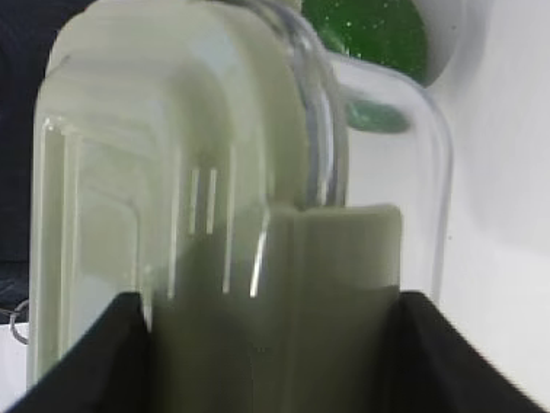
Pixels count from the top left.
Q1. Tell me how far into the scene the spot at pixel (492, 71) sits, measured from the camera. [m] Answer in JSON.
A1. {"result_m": 0.253}

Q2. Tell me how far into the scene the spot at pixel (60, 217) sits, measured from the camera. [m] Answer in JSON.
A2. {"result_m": 0.161}

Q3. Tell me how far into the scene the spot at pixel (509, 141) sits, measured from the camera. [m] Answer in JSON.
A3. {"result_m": 0.247}

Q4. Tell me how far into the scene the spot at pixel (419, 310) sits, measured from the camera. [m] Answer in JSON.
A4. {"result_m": 0.108}

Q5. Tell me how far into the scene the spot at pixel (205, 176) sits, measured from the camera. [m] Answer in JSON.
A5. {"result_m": 0.108}

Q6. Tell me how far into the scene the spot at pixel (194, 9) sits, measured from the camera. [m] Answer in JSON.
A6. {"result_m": 0.115}

